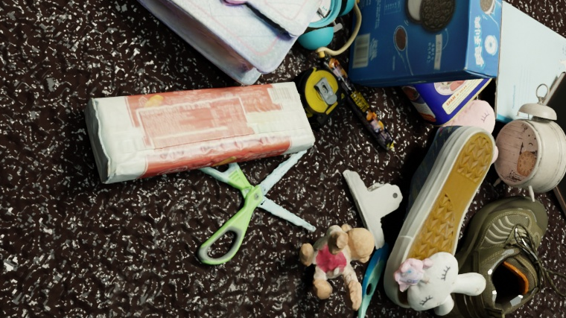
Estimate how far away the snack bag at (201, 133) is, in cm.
67.3
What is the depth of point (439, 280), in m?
0.77
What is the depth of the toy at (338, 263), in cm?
75.3
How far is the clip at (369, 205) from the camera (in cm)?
82.6
